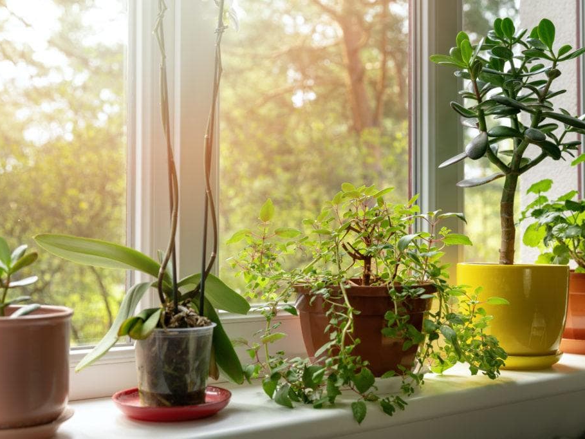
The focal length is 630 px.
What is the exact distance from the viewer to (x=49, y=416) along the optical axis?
0.83 metres

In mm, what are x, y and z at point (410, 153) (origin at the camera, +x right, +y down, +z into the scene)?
(296, -166, 1574)

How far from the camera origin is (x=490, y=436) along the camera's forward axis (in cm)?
122

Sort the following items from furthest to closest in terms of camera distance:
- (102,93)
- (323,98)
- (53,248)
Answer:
(323,98)
(102,93)
(53,248)

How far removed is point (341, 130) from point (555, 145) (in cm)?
46

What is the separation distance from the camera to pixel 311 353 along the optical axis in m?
1.16

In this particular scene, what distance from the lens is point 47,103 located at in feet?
3.59

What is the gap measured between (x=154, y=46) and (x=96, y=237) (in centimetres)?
37

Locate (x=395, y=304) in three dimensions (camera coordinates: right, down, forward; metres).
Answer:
(0.17, 0.14, 1.05)

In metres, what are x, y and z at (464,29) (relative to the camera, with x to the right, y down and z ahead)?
(0.46, -0.51, 1.69)

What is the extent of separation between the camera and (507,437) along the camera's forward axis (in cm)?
125

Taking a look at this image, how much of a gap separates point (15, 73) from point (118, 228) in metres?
0.32

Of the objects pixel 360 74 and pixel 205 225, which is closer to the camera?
pixel 205 225

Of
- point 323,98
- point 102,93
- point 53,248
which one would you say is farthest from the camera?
point 323,98

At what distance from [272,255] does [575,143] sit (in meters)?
0.72

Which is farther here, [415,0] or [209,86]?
[415,0]

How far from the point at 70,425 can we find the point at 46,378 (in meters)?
0.15

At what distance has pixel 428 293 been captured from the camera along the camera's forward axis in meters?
1.13

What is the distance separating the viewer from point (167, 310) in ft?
3.18

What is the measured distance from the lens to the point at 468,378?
1.27 metres

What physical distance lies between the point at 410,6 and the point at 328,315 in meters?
0.89

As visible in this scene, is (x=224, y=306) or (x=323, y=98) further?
(x=323, y=98)

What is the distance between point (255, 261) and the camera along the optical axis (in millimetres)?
1174
